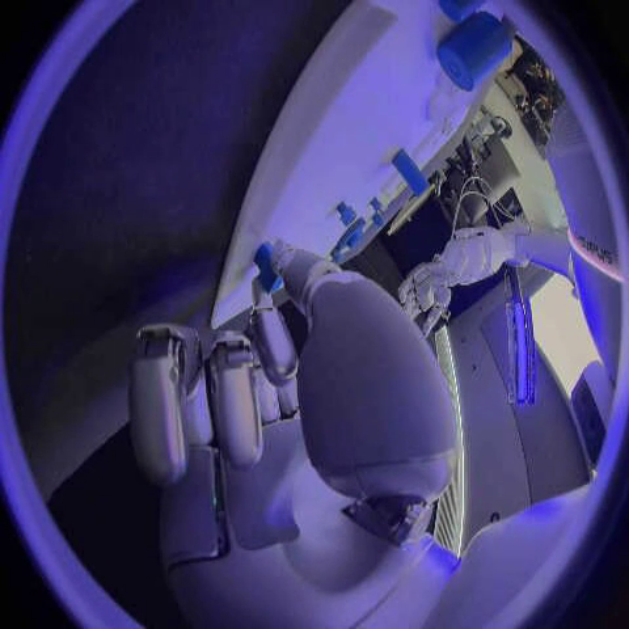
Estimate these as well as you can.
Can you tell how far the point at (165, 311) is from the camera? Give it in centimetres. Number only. 9.6
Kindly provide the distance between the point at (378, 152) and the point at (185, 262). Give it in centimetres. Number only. 13.7
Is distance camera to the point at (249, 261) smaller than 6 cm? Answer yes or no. no
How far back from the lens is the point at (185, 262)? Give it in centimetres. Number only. 8.4
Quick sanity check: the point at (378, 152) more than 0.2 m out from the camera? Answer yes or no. no
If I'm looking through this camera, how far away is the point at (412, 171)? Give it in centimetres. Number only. 11.7
